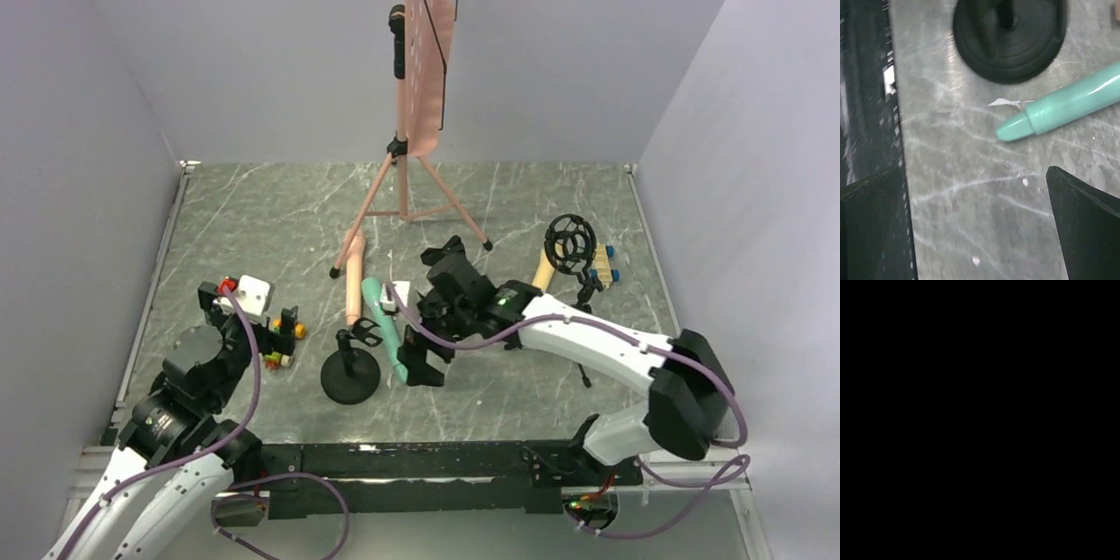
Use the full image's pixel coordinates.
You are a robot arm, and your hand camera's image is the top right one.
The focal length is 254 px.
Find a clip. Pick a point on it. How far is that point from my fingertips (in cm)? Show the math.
Where the fingertips would meet: at (972, 170), depth ≈ 14.9 cm
Clip: at (1010, 35), depth ≈ 24.3 cm
Ahead = object depth - fingertip depth = 24.3 - 14.9 = 9.4 cm
Right of the fingertips ≈ 3.2 cm
Down from the fingertips ≈ -11.8 cm
Straight-line distance = sqrt(ahead^2 + right^2 + down^2) = sqrt(9.4^2 + 3.2^2 + (-11.8)^2) = 15.4 cm
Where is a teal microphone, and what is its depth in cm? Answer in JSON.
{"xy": [1103, 87], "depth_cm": 21.8}
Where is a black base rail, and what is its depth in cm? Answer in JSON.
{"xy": [847, 116], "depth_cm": 29.5}
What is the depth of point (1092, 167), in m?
0.254
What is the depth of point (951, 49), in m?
0.271
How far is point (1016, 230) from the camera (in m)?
0.272
